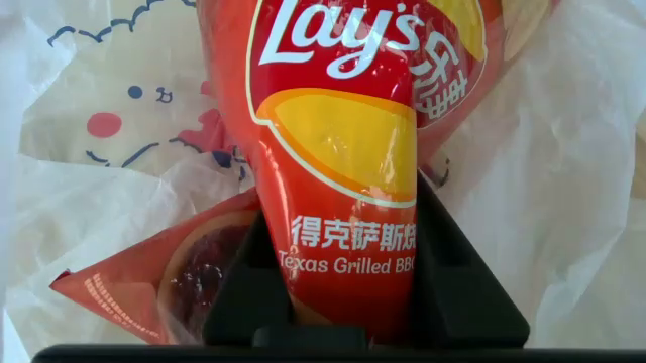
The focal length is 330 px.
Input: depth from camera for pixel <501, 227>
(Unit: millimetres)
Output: 168
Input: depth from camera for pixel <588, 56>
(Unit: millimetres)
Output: 148
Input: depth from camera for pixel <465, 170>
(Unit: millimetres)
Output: 174
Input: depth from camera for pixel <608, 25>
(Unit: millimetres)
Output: 140
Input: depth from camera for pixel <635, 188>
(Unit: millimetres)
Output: 156
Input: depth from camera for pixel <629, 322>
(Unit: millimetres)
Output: 147
